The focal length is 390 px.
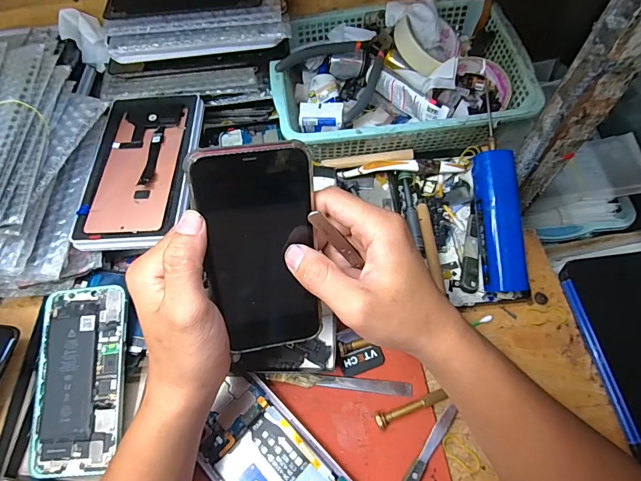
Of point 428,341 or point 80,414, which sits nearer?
point 428,341

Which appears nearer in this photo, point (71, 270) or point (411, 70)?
point (71, 270)

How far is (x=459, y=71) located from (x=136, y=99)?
36.2 centimetres

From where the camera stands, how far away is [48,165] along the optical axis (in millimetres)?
346

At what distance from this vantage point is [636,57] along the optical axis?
239 millimetres

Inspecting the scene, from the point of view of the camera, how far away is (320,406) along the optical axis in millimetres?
335

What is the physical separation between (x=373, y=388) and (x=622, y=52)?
0.30 meters

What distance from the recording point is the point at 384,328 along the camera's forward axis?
0.772 ft

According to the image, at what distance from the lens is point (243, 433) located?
1.055ft

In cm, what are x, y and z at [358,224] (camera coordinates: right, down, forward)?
(2.5, -1.0, 25.0)

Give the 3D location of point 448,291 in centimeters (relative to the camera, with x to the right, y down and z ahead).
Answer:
(12.5, 5.0, 37.7)

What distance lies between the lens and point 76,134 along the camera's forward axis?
1.189 ft

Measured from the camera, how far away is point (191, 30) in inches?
14.49

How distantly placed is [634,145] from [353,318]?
0.52m

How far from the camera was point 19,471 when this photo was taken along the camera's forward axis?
0.31m

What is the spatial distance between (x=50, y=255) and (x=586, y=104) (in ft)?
1.46

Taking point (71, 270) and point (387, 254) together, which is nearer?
point (387, 254)

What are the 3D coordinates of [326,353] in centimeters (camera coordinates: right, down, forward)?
(0.5, 10.0, 34.1)

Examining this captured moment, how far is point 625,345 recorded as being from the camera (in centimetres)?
36.9

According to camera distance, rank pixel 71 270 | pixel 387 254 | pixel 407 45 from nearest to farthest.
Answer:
pixel 387 254
pixel 71 270
pixel 407 45

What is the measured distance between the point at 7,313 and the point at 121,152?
204 mm

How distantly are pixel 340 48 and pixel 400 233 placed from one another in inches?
11.27

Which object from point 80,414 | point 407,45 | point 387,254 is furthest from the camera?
point 407,45
